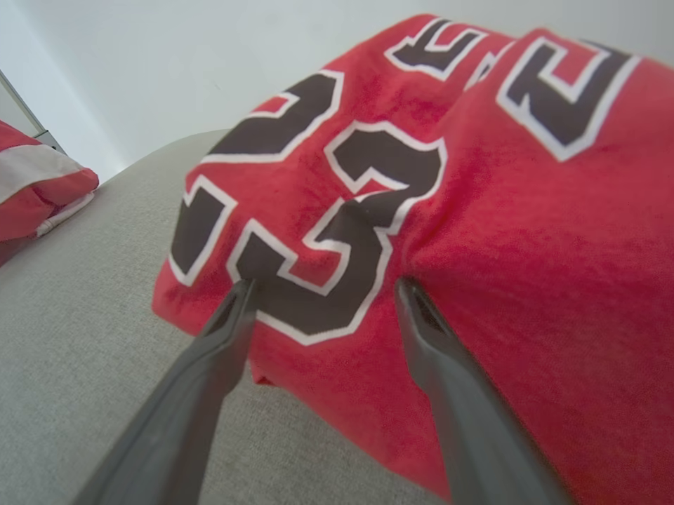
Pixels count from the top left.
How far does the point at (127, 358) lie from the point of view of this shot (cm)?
18.5 cm
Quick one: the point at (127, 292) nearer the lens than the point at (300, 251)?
No
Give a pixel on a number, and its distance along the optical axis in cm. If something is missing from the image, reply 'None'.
(326, 286), 10.0 cm
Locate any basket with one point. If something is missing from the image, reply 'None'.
None
